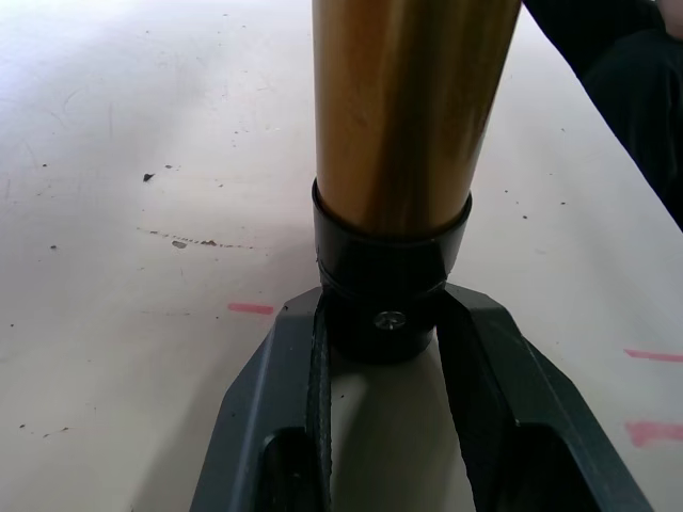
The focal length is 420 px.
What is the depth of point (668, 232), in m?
0.140
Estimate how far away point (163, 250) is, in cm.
12.1
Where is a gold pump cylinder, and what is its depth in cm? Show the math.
Pixel: (380, 130)
Edge pixels: (316, 119), (487, 119)
Span in pixels = 487 - 316 = 171 px
True span ~ 2.5 cm
Distance = focal length * true span / span in pixels = 420 * 2.5 / 171 = 6.1 cm
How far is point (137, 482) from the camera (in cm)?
7.9
